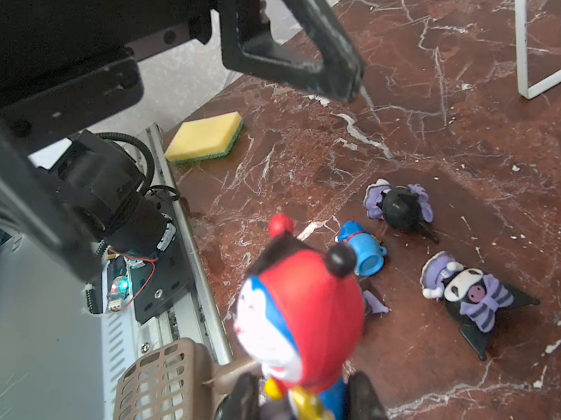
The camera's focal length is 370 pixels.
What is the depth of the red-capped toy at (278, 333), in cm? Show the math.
Actual span ≈ 2.5 cm
Edges: (234, 325), (354, 347)
Span in pixels = √((354 - 234)² + (347 - 325)²) = 122 px
Depth = focal length × actual span / span in pixels = 370 × 2.5 / 122 = 7.6 cm
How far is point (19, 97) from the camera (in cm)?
11.9
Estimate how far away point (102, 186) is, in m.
0.364
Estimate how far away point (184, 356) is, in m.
0.320
